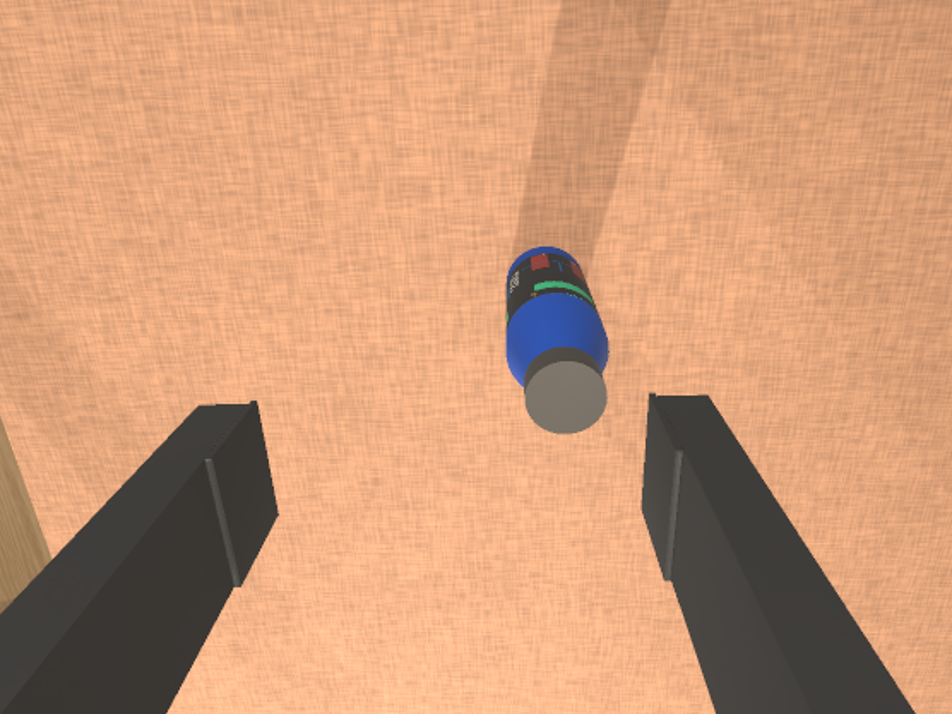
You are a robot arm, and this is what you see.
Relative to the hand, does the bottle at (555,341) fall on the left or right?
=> Right.
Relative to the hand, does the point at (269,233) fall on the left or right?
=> Left.
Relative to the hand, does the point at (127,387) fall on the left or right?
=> Left.
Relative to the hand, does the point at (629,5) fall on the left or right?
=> Right.
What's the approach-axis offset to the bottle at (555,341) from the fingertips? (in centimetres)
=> 12.6 cm.
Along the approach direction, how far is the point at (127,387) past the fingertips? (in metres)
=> 0.244 m.
